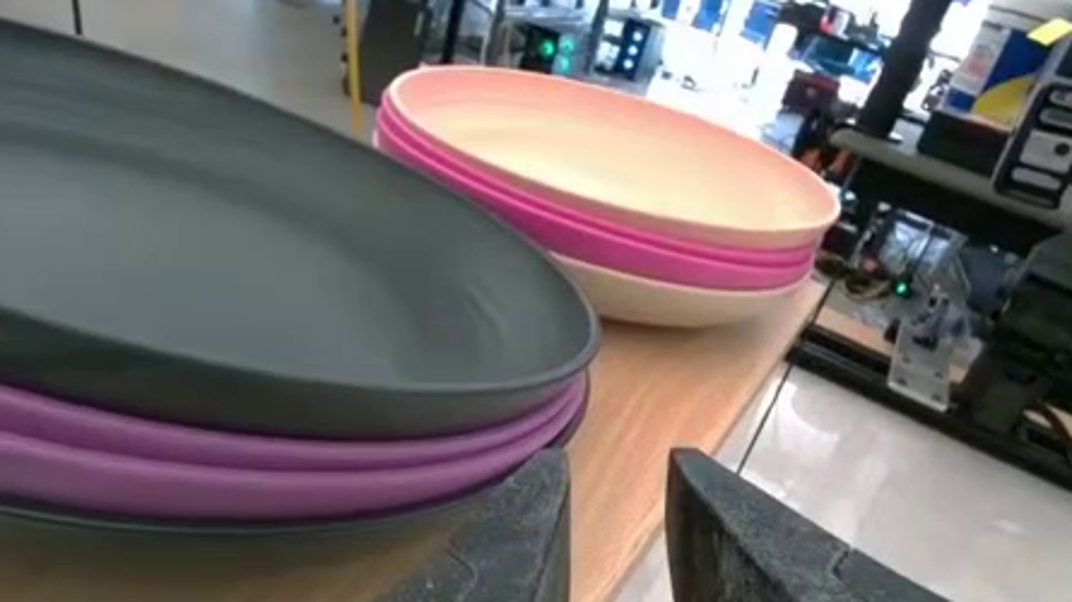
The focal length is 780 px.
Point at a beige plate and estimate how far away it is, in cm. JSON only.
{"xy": [678, 302], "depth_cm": 28.3}
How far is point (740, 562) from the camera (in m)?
0.07
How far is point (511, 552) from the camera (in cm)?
7.4
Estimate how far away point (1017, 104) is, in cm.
104.8
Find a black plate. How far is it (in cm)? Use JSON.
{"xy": [136, 234], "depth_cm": 21.8}
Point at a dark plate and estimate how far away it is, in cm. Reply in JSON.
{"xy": [15, 518], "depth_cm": 11.6}
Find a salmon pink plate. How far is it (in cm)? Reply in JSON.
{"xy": [593, 150], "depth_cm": 38.6}
